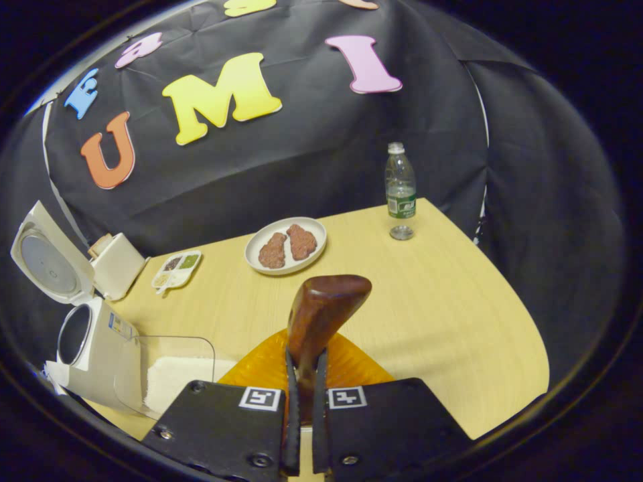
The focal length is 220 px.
3D distance between the spot at pixel (146, 256) and the spot at pixel (388, 182): 959mm
3D distance between the spot at pixel (479, 300) and the spot at pixel (452, 263): 106mm
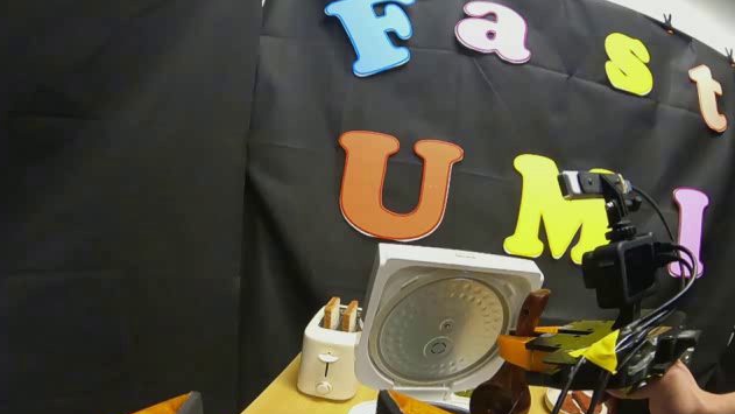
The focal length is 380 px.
3D distance between the spot at pixel (390, 64) and the spot at pixel (567, 135): 517mm
3D distance between the spot at pixel (278, 163) and the spot at pixel (333, 223): 225mm
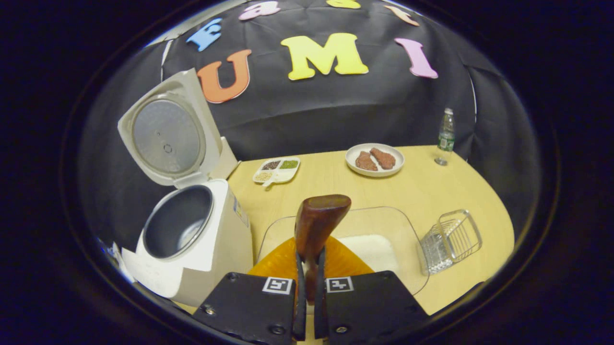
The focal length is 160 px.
3D distance between the spot at pixel (394, 232) and the spot at pixel (283, 210): 269mm
3D distance between the spot at pixel (369, 169) and the spot at pixel (425, 113): 534mm
